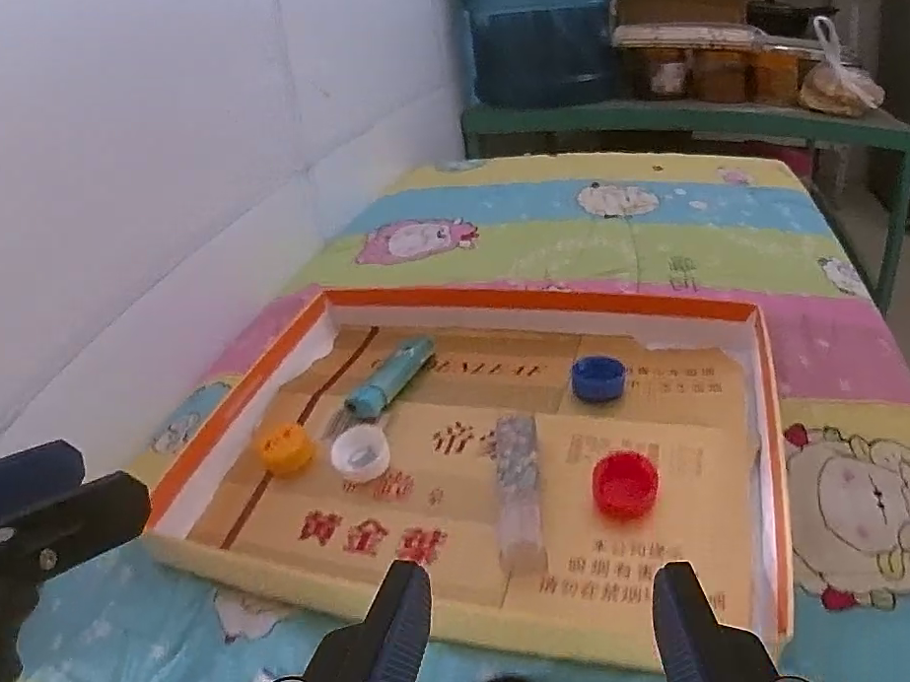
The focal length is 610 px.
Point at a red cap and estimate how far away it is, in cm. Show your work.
Pixel: (625, 484)
Edges: (592, 487), (659, 487)
Apparent span = 659 - 592 = 67 px
Real span ~ 3.1 cm
Depth = focal length * real span / apparent span = 610 * 3.1 / 67 = 28.2 cm
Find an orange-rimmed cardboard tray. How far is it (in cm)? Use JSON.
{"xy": [771, 435], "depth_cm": 27.7}
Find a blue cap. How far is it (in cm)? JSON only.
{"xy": [598, 376], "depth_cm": 35.2}
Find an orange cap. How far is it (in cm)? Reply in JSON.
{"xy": [283, 451], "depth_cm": 30.8}
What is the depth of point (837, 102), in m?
0.866
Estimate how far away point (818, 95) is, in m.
0.881
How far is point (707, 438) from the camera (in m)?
0.307
